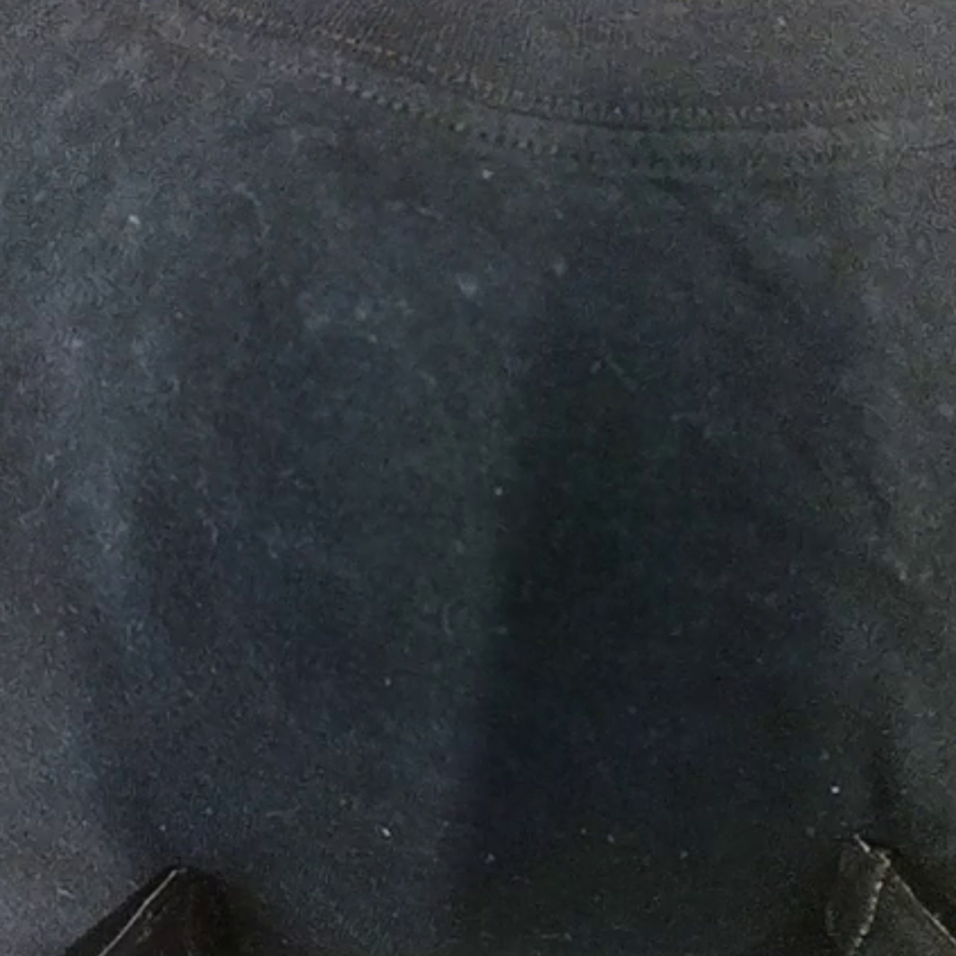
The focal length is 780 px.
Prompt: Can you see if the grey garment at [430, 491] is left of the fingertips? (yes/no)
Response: Yes.

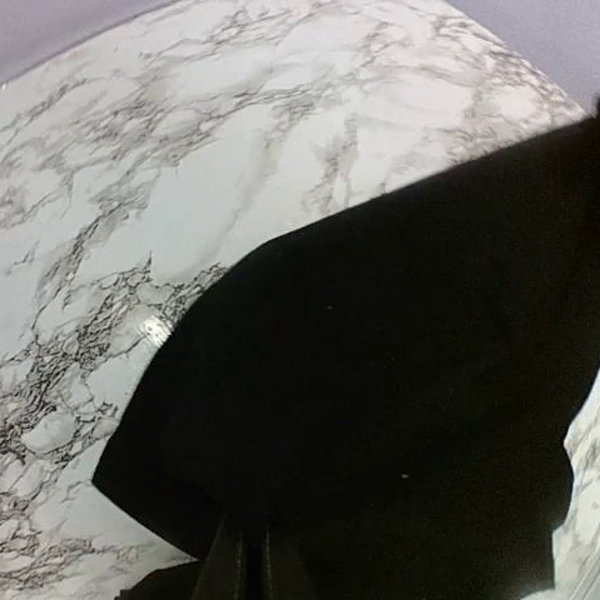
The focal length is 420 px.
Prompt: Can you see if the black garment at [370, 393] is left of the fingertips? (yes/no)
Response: No.

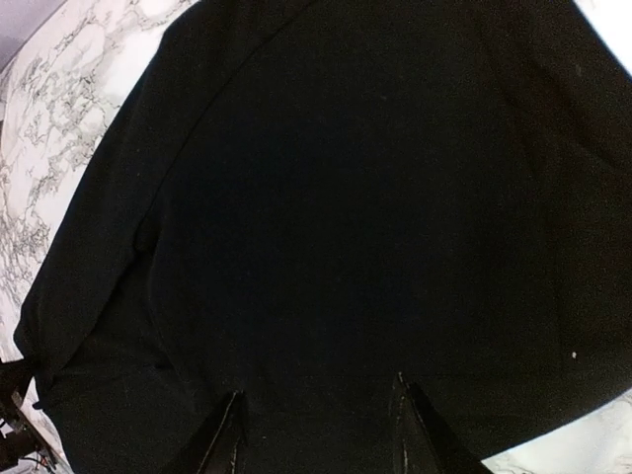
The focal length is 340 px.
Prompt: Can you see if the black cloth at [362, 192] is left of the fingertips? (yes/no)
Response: No.

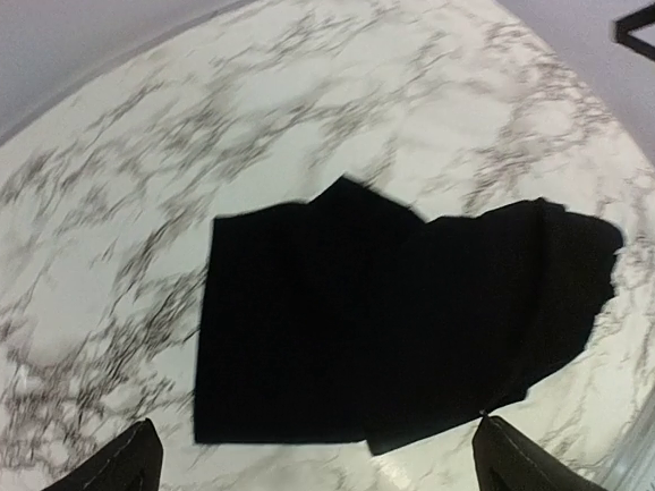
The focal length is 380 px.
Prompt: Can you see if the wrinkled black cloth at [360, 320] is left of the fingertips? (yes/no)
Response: No.

